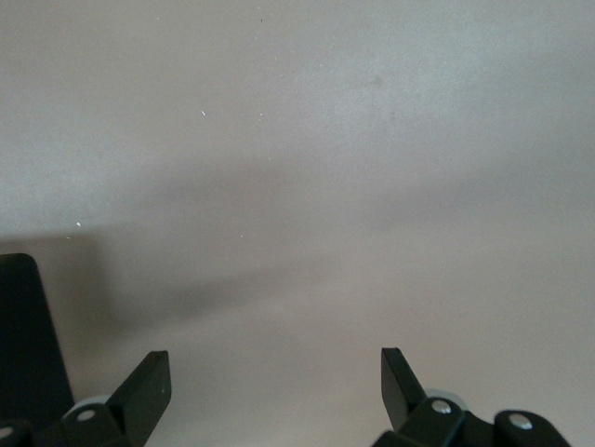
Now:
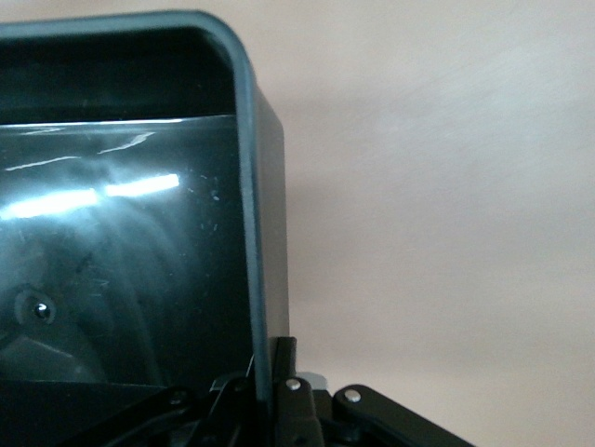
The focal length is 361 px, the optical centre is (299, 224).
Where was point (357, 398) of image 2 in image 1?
on the gripper
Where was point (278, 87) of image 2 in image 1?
[68, 75]
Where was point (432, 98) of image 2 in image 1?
[237, 79]
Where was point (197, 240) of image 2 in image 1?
out of view
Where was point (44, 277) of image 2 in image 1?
out of view
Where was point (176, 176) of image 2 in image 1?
out of view
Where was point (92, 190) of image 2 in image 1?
out of view
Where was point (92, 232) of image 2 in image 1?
out of view
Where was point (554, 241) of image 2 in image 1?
[376, 216]
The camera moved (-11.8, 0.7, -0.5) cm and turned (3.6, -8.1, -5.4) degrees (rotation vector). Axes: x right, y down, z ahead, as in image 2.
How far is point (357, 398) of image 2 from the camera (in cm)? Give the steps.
Match in image 1: it moves with the camera, so can't triangulate
Depth ~ 10.7 cm
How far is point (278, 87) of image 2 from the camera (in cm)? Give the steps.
Match in image 1: (68, 75)
Lens distortion: small
Without the rotation = (68, 75) rotated by (-3.6, 8.1, 5.4) degrees = (151, 94)
Shift in x = 151 - 278 = -127 px
Pixels from centre = 151 - 299 = -148 px
Depth = (focal length * move right - pixels from centre * move ahead) / shift = (361 * (-11.8) - (-148) * (-0.5)) / (-127) = (-4259.8 - 74) / (-127) = -4333.8 / (-127) = 34.1 cm
